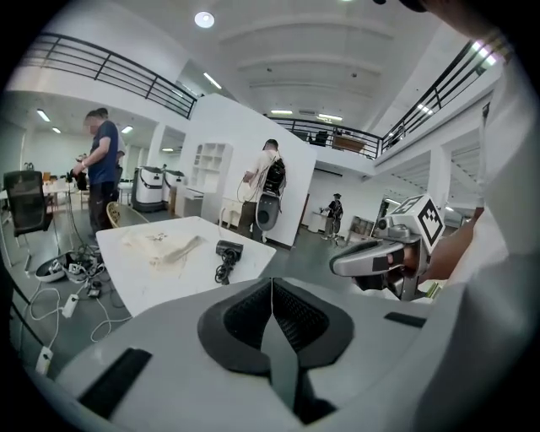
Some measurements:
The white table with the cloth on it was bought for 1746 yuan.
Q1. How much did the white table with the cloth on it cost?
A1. The white table cost 1746 yuan.

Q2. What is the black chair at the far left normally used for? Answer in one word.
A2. Sitting

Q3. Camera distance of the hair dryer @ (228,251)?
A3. 0.52 m

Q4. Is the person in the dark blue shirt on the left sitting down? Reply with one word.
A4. No

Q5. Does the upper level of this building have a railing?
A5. Yes, a dark railing runs along the upper level.

